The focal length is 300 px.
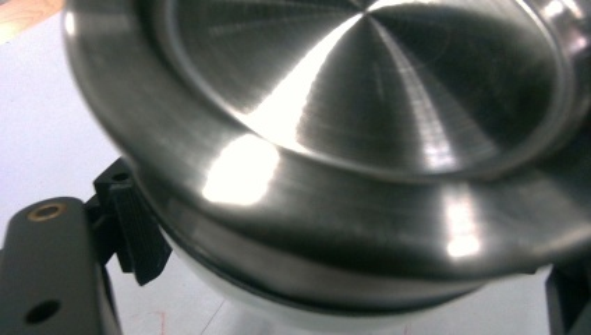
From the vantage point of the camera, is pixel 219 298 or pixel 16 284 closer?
pixel 16 284

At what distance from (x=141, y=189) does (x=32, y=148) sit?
20.2 cm

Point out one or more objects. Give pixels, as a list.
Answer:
- lid (361, 105)

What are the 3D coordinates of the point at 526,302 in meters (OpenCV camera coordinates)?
(0.130, 0.076, 0.169)

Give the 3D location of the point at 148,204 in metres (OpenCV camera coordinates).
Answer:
(-0.039, 0.010, 0.079)

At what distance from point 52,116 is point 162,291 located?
16.7 cm

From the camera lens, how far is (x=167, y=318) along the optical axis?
16.1 cm

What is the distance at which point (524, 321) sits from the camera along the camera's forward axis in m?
0.164

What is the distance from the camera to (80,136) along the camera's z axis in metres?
0.221

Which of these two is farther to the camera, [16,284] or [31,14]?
[31,14]

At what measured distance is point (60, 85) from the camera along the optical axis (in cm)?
24.4

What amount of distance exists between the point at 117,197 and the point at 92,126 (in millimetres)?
189

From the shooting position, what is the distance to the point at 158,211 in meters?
0.078

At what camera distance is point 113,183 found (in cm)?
7.7

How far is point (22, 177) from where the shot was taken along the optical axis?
0.203m

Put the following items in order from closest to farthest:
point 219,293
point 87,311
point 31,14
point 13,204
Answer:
point 87,311 → point 219,293 → point 13,204 → point 31,14

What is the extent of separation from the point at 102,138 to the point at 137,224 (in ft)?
0.578

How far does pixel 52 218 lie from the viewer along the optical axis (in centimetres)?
6.7
